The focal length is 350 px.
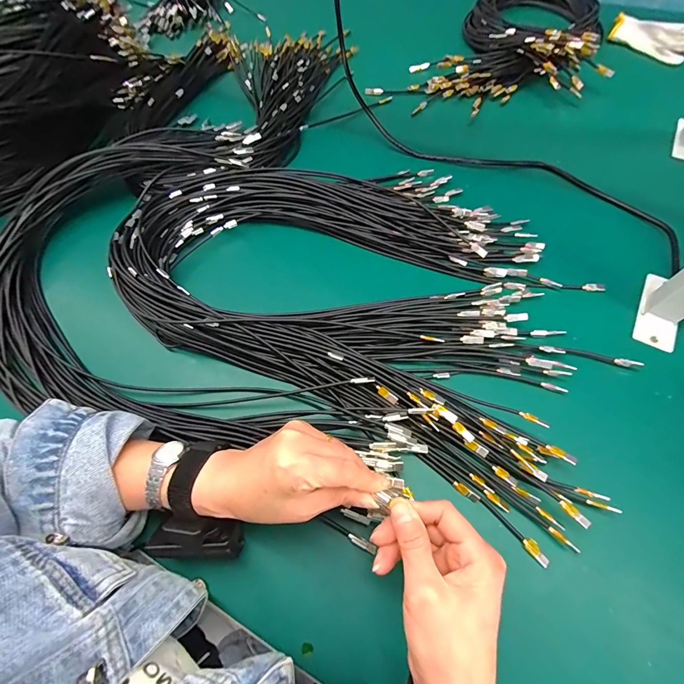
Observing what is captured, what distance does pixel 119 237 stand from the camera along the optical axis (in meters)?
0.424

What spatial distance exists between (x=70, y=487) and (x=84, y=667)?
11.5cm

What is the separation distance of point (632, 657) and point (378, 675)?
7.57 inches

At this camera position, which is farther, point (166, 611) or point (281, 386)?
point (281, 386)

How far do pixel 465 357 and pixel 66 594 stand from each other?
0.364m

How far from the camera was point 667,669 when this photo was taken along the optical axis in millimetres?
256

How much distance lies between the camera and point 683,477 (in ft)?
1.013

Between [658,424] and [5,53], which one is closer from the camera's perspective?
[658,424]

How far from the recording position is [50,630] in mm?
180

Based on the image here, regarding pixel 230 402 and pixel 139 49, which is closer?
pixel 230 402

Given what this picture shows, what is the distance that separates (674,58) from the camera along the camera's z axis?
62.1 centimetres

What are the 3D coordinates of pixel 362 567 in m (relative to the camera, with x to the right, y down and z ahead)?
(0.017, 0.193, 0.296)

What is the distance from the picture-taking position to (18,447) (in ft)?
0.856

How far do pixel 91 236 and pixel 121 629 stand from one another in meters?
0.510

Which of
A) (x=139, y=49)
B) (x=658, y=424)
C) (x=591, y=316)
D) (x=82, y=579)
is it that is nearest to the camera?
(x=82, y=579)

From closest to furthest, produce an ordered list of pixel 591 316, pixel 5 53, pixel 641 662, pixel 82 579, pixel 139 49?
pixel 82 579 → pixel 641 662 → pixel 591 316 → pixel 5 53 → pixel 139 49

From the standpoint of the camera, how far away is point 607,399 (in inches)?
14.00

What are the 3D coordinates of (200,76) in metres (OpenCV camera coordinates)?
(-0.275, -0.514, 0.672)

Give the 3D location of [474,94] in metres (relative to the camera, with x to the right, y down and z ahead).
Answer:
(0.231, -0.433, 0.605)

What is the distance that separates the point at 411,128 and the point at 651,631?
66.9 centimetres

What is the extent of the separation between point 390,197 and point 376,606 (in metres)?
0.460

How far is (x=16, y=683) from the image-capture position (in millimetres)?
163

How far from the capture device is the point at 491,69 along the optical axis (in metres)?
0.615
